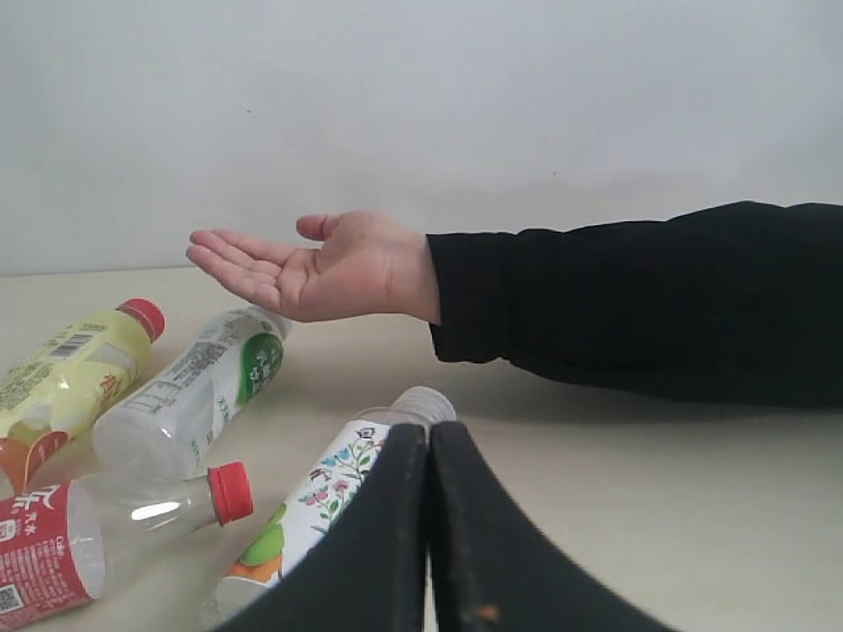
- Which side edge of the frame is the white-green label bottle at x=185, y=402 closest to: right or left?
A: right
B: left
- B: left
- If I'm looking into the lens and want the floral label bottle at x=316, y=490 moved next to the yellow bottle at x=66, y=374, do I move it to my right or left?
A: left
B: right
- B: right
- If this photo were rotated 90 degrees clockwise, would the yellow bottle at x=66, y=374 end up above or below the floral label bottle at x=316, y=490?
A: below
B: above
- B: above
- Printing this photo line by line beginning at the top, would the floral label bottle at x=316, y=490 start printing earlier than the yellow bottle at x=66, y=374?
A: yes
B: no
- B: no
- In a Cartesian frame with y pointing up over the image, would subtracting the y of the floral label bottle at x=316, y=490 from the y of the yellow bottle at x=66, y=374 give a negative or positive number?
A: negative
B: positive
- B: positive
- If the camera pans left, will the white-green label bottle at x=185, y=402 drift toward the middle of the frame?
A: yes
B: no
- A: yes
